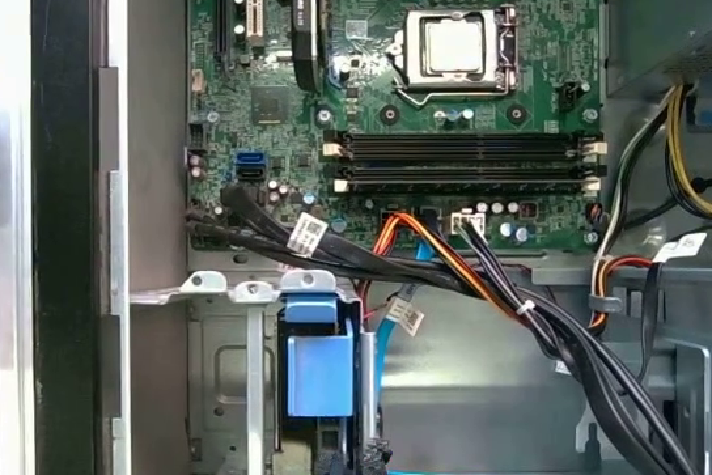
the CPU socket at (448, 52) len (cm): 7.4
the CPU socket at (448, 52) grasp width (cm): 4.9
